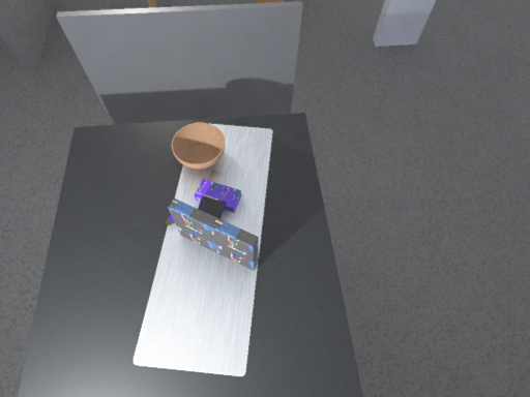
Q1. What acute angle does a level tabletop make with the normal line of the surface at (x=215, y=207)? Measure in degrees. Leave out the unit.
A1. 69

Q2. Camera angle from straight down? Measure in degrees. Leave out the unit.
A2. 30

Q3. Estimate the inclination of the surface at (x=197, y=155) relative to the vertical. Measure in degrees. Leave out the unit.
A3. 90

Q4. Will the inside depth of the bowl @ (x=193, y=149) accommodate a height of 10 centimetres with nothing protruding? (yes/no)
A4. no

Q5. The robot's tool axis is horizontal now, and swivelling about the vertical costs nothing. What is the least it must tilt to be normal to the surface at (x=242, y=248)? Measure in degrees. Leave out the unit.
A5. 0

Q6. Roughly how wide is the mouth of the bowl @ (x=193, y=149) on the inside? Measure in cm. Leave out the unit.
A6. 12

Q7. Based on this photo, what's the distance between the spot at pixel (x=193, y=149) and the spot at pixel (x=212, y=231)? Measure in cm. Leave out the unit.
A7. 32

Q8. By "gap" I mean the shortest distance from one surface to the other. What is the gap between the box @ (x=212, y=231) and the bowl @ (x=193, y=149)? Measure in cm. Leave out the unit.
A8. 14

